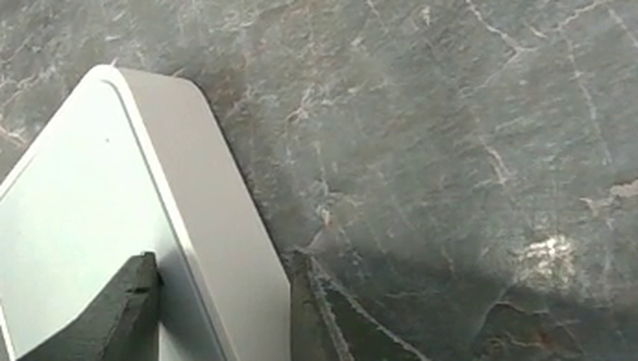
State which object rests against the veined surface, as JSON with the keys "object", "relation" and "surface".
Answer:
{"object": "white box-like object with rounded corners", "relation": "on", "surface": "grey veined surface"}
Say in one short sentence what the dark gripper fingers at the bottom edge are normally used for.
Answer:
They are used for grasping and holding objects.
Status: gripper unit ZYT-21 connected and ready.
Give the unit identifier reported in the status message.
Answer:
ZYT-21
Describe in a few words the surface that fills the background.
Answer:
Grey stone-like surface with pale veins
What is the depth value of the spot at 172,197 in m? Reply in plain English.
Answer:
The spot at 172,197 appears at a camera distance of 0.145 metres.
Let me know the depth of the point at pixel 91,187. (Unit: m) Reply in plain English.
Answer:
The depth at the point at pixel 91,187 is 0.157 metres.
